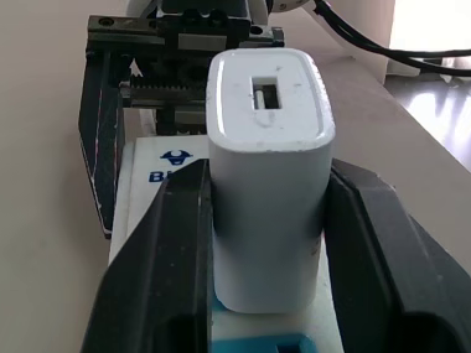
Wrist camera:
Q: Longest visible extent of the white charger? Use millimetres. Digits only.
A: 56
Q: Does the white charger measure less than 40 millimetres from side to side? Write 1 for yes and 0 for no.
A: 1
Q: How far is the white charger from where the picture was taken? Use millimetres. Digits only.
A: 89
